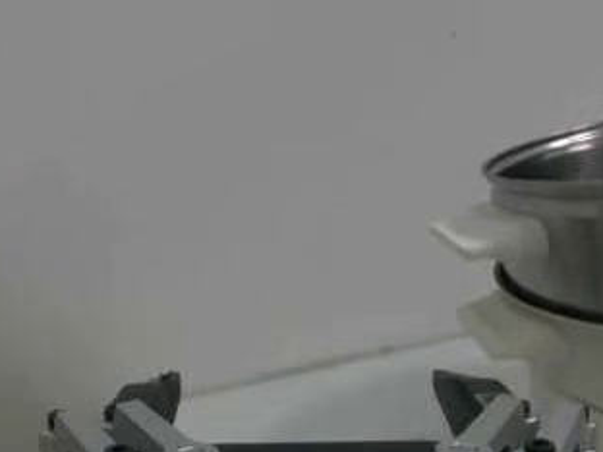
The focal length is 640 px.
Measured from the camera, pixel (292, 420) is 610mm away.
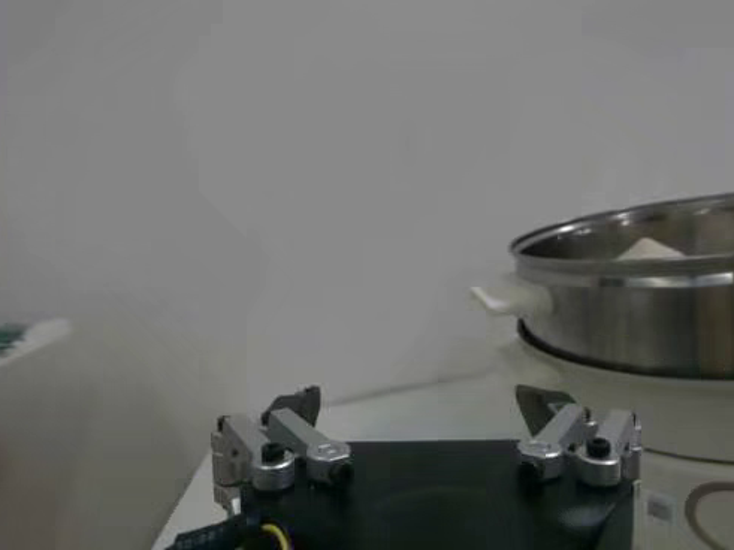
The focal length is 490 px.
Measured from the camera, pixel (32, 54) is 654mm away.
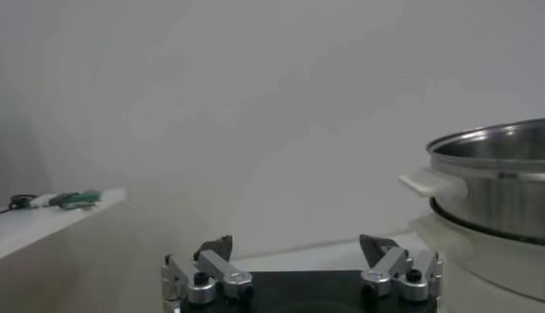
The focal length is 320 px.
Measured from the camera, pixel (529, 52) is 619mm away.
